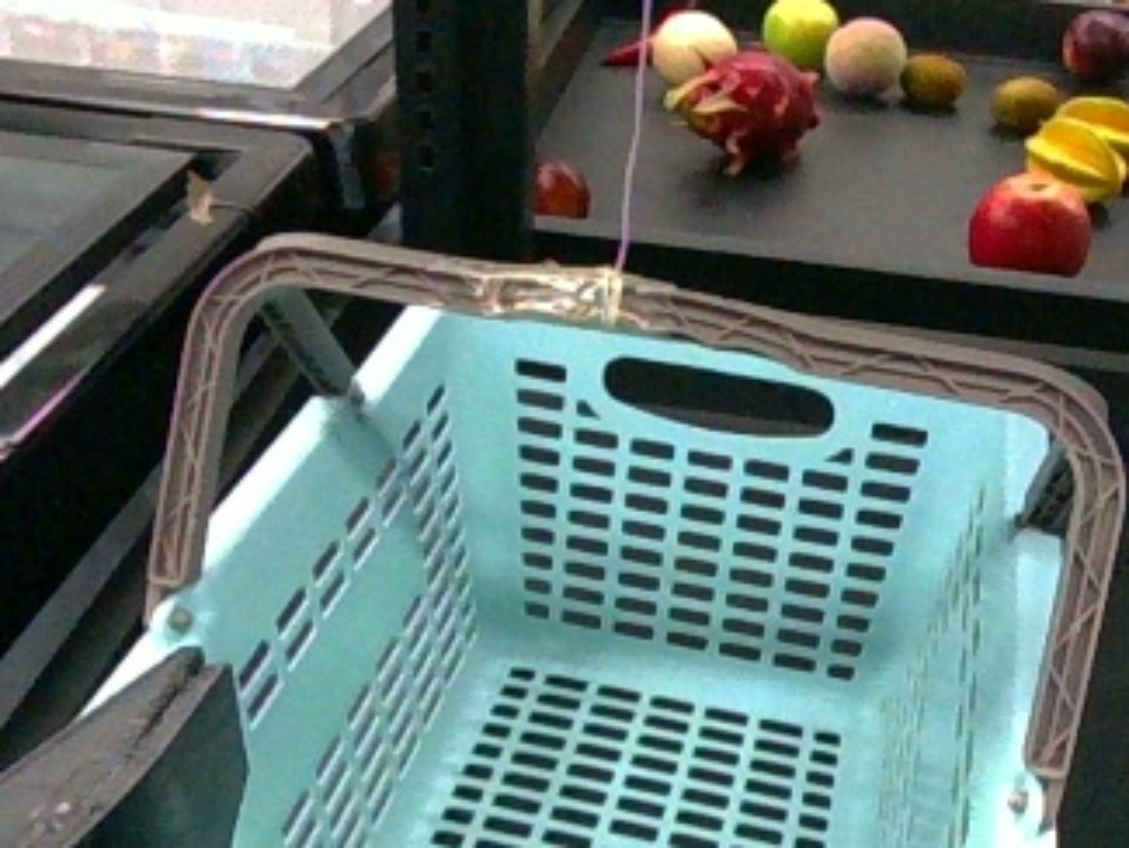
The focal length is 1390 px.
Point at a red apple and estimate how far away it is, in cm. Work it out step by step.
Location: (1029, 224)
Opposite edges: (974, 216), (1088, 230)
Size in the image = sqrt((1088 - 974)^2 + (230 - 216)^2) = 115 px
Physical size ≈ 8.9 cm
Distance = focal length * physical size / size in the image = 1390 * 8.9 / 115 = 107.6 cm
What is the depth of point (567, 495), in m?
0.681
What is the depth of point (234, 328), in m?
0.431
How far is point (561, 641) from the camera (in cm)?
72.4
